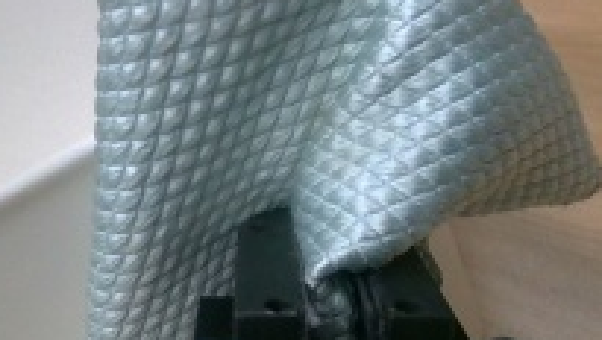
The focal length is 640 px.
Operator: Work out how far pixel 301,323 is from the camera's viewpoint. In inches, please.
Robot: Close to 3.0 in.
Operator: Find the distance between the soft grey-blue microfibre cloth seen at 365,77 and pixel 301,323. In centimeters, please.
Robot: 3.5 cm or so.
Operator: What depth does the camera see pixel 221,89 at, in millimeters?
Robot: Roughly 82 mm from the viewpoint.
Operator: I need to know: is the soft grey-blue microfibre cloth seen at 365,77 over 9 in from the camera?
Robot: No.
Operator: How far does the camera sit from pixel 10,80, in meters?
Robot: Its depth is about 0.266 m.
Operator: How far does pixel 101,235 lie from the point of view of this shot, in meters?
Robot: I'd estimate 0.088 m.
